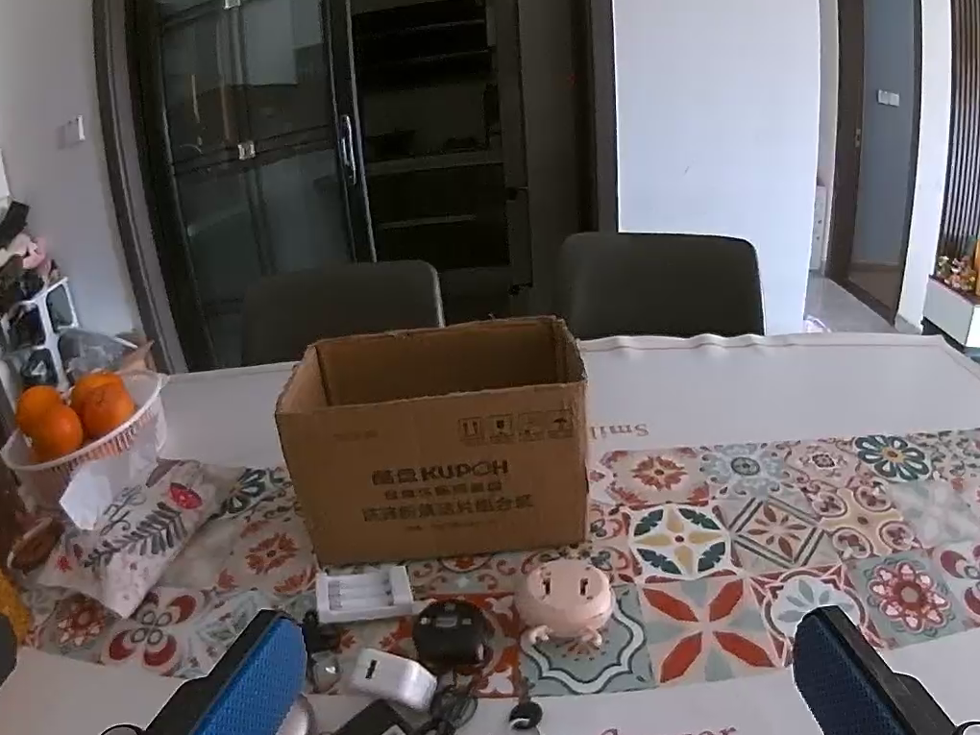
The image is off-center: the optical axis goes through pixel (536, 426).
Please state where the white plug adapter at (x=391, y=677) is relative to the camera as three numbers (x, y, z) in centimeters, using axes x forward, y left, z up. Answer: (33.3, 9.5, -14.3)
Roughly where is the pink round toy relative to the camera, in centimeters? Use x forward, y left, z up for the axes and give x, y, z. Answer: (39.7, -1.1, -10.6)
